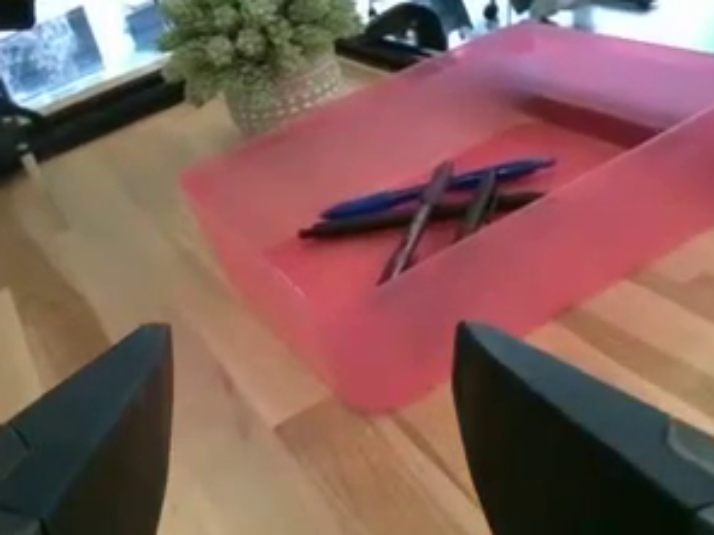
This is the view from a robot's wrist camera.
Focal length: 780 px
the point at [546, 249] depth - 14 in
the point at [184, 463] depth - 13 in
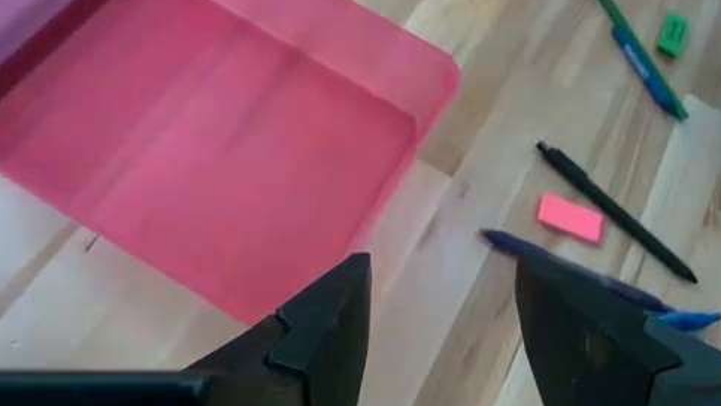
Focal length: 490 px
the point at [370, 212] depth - 13 in
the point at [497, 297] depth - 12 in
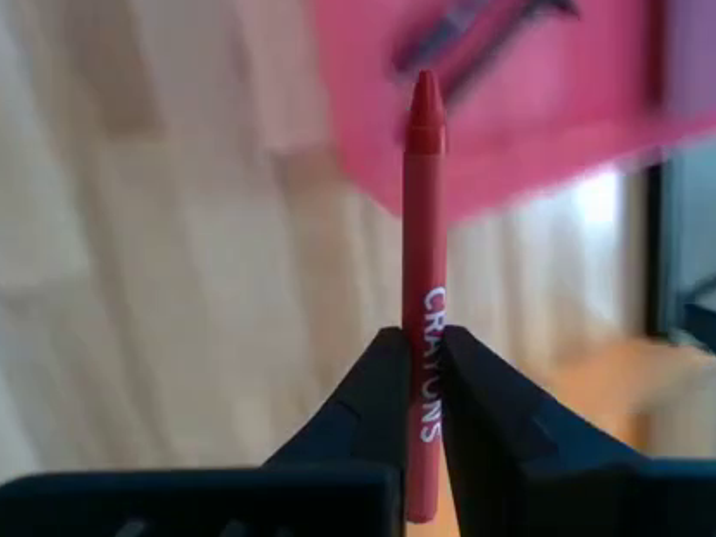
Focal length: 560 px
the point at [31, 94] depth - 8 in
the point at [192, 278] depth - 10 in
